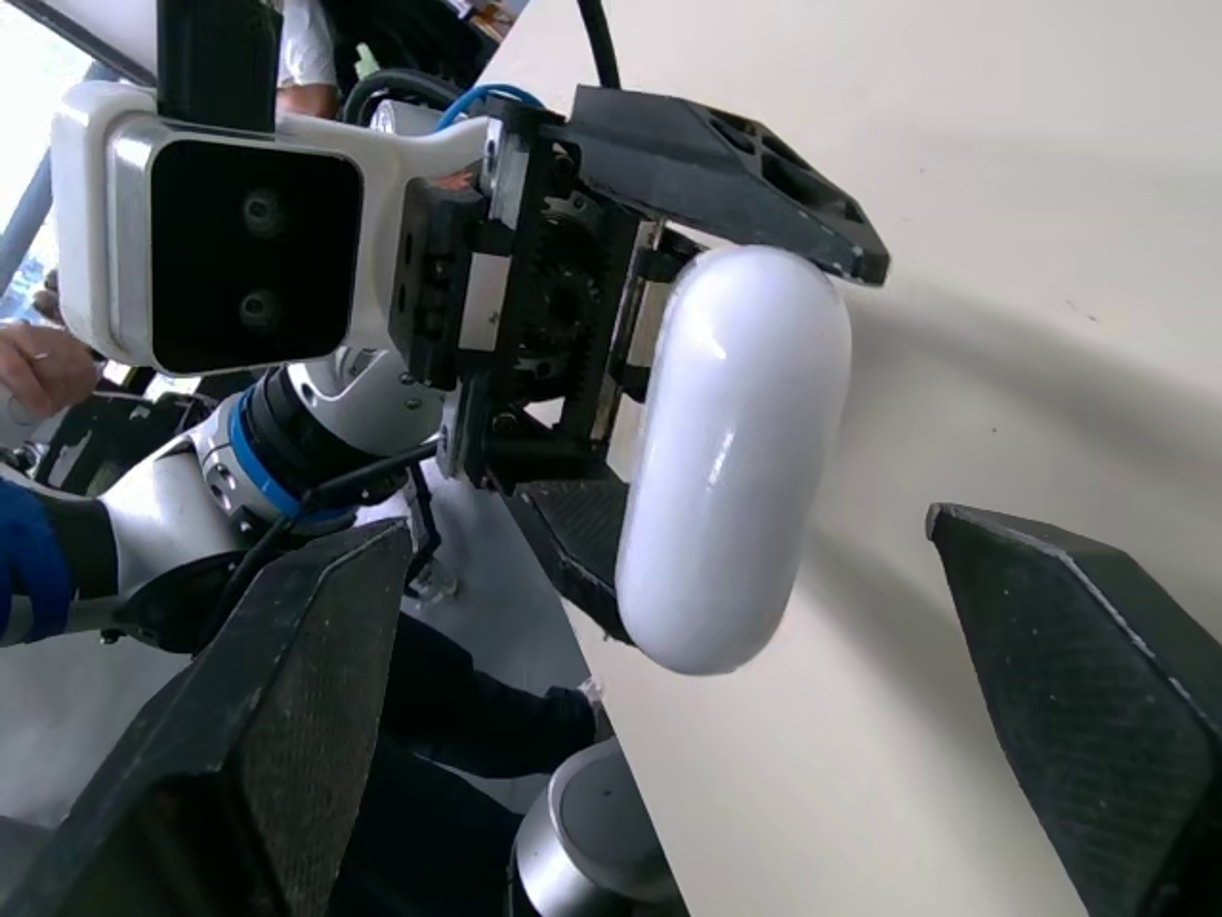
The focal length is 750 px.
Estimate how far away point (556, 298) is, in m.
0.157
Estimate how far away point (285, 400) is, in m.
0.271
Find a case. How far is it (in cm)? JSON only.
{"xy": [736, 449], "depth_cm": 7.7}
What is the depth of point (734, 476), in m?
0.078
